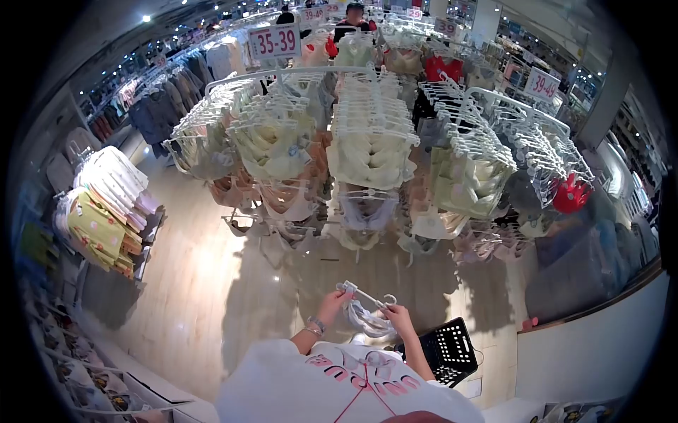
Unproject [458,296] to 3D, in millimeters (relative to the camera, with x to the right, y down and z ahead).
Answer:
(883, 599, 1424)

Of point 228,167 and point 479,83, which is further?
point 479,83

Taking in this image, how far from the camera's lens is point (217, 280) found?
1.515 m

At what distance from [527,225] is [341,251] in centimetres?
133.9

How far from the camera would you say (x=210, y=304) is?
139.3 cm

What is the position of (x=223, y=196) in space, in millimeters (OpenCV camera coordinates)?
(-645, -121, 1036)

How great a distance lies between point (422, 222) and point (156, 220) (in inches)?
96.22

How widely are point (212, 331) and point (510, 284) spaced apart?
249.2cm

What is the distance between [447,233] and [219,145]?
3.605 ft

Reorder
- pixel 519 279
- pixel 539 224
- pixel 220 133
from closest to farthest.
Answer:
pixel 220 133, pixel 539 224, pixel 519 279

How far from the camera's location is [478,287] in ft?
4.812

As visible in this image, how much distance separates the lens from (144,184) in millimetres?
1317

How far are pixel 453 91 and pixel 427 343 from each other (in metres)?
1.490

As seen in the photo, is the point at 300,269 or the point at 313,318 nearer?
the point at 313,318

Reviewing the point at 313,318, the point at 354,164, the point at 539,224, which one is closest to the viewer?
the point at 313,318

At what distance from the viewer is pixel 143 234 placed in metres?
1.529

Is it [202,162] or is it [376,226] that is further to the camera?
[376,226]

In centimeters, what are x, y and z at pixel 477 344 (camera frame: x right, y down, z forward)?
(100.9, 95.0, 119.8)

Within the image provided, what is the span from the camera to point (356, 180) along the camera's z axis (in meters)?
0.762

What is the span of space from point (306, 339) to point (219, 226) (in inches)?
67.01

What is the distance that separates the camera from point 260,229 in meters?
1.323

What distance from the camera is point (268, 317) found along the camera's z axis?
1448mm

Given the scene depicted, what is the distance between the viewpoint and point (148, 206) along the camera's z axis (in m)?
1.460
